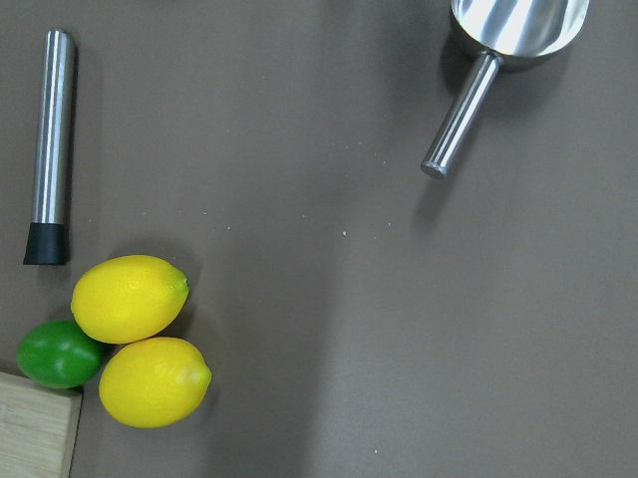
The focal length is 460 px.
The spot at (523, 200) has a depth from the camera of 0.36 m.
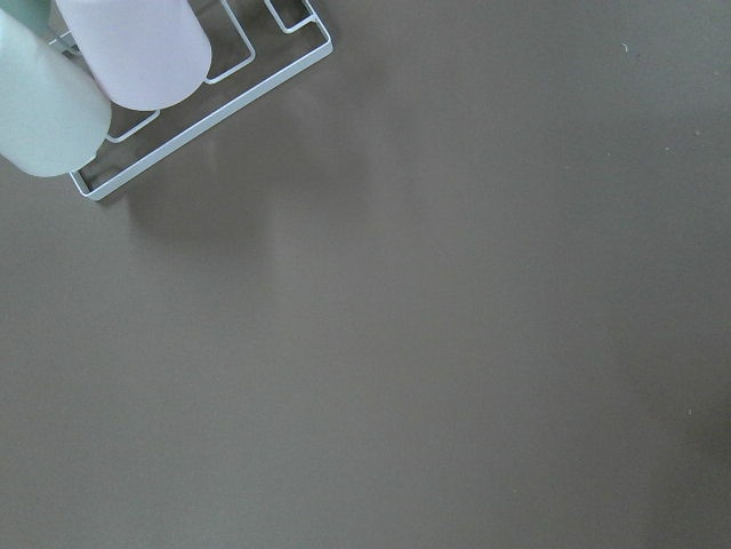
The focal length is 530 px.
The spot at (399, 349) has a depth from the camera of 0.39 m.
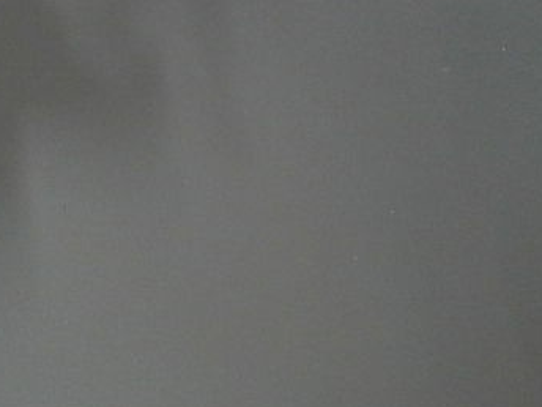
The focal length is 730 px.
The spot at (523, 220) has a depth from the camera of 0.38 m.
